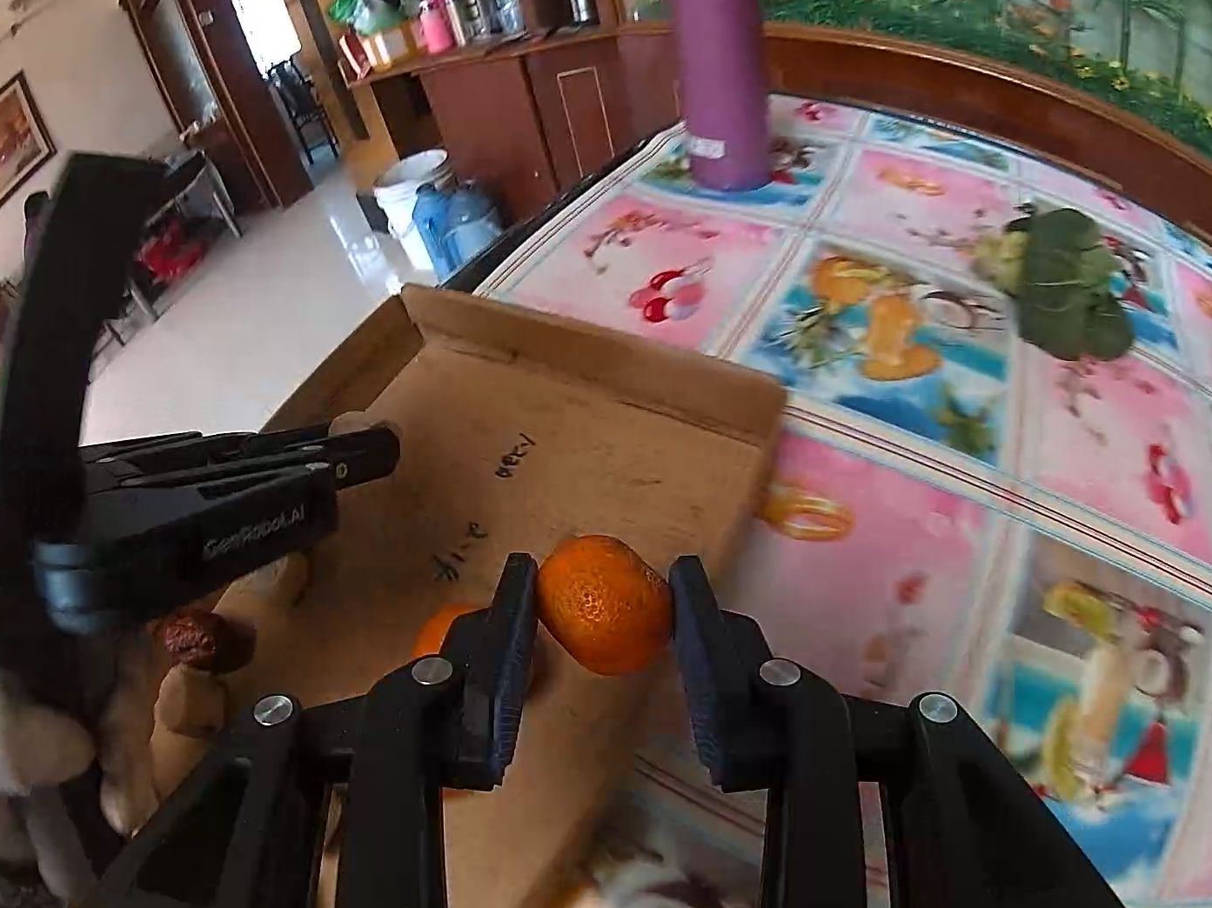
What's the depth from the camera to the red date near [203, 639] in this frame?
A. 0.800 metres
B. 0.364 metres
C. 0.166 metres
C

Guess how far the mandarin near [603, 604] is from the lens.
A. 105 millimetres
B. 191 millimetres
A

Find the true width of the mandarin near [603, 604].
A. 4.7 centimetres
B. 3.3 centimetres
B

